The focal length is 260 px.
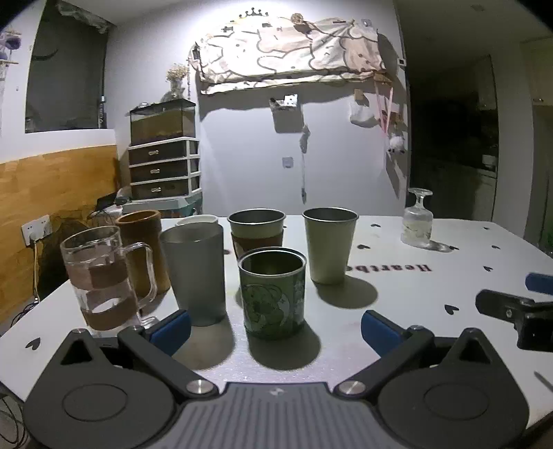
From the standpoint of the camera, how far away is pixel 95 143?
104.3 centimetres

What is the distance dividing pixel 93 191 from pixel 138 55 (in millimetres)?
845

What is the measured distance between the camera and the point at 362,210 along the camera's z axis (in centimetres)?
130.1

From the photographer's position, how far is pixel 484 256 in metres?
0.437

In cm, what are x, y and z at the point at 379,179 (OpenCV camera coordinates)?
(53.8, -37.8, 123.0)

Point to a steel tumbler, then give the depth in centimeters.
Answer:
[330,244], 34.5 centimeters

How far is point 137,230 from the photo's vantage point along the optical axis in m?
0.309

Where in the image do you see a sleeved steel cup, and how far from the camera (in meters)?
[256,233], 0.330 meters

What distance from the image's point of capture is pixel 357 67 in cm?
98.2

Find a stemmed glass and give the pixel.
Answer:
(417, 221)

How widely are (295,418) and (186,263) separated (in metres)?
0.225

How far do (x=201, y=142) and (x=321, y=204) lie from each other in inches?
27.99

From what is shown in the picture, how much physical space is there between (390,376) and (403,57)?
1.530 metres

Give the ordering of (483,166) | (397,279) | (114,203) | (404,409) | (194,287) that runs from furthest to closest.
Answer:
(483,166) > (114,203) > (397,279) > (194,287) > (404,409)

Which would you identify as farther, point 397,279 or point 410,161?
point 410,161

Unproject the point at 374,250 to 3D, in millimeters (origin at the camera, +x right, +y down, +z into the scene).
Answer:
(197, -3, 490)

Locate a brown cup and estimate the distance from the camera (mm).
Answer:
(139, 229), 311 mm

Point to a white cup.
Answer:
(197, 220)

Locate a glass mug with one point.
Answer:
(104, 276)

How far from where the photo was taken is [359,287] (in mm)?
365

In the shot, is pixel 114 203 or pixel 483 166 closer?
pixel 114 203

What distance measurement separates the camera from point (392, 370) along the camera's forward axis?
66mm

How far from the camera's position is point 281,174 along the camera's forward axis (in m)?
1.267
